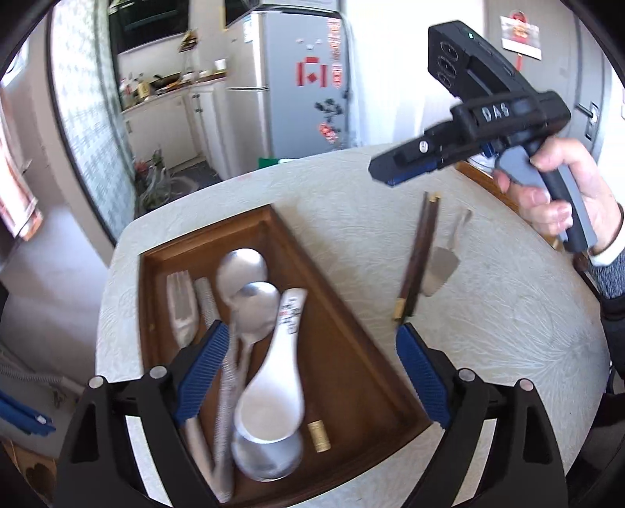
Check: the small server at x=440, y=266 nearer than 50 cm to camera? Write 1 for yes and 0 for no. 1
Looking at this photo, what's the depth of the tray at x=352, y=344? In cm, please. about 17.5 cm
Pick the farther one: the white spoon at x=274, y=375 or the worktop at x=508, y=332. the worktop
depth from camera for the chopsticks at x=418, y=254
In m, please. about 0.251 m
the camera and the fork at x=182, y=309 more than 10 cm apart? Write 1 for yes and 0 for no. 1
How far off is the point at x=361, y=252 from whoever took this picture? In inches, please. about 10.3 in
